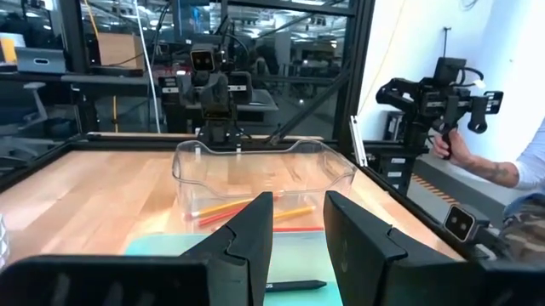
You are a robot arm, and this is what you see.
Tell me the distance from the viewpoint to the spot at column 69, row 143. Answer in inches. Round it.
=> 26 in.
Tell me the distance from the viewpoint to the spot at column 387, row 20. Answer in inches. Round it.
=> 113 in.
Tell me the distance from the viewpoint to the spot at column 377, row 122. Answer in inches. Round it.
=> 125 in.
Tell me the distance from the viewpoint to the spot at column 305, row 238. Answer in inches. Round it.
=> 16 in.
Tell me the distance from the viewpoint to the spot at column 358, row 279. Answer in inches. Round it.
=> 3 in.
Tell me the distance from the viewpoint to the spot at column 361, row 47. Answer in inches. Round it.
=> 27 in.
